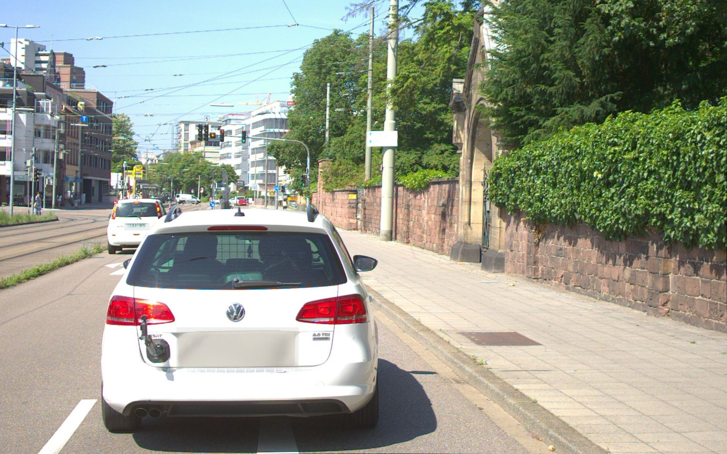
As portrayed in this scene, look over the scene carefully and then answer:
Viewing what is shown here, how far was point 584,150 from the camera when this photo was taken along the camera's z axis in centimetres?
1828

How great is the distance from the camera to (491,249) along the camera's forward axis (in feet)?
87.3

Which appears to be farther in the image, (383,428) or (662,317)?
(662,317)

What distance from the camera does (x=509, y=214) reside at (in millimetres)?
24899

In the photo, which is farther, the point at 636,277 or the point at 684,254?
the point at 636,277

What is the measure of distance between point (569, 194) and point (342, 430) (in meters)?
12.7

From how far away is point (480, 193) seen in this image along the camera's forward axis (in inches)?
1147

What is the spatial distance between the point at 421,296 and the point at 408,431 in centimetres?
1040

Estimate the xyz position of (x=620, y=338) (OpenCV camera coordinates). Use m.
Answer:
(2.60, 1.16, 12.98)

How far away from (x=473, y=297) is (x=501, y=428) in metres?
10.4

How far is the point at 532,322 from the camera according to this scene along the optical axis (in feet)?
47.7

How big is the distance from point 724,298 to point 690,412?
18.1ft

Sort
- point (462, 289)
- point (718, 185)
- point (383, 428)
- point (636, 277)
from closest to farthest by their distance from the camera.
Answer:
point (383, 428), point (718, 185), point (636, 277), point (462, 289)

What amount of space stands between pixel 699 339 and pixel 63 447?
7.50 m

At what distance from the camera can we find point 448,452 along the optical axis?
299 inches

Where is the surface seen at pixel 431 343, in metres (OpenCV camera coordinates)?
(0.72, 1.23, 13.27)

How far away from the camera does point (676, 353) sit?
38.4 ft

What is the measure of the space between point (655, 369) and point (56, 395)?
194 inches

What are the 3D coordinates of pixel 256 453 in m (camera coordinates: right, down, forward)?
(-0.61, 1.34, 7.54)

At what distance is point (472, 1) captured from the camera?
30847mm

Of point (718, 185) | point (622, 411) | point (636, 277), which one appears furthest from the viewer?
point (636, 277)

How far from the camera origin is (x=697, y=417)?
8295 millimetres

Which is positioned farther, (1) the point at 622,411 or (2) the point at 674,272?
(2) the point at 674,272
